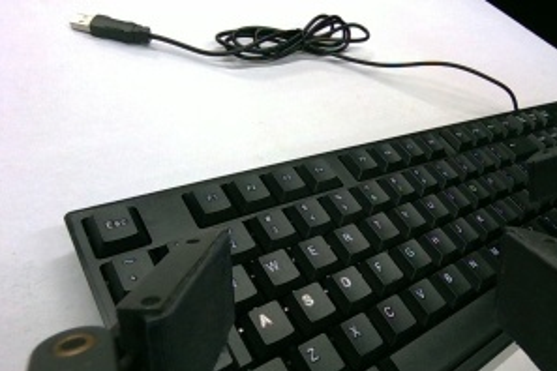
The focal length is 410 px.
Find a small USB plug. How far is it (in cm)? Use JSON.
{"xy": [109, 29], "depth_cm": 25.8}
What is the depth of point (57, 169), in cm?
18.5
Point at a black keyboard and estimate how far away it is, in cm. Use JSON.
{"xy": [364, 223], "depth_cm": 19.1}
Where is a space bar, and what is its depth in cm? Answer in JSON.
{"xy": [422, 360], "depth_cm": 15.6}
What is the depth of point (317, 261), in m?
0.17
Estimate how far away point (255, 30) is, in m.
0.30
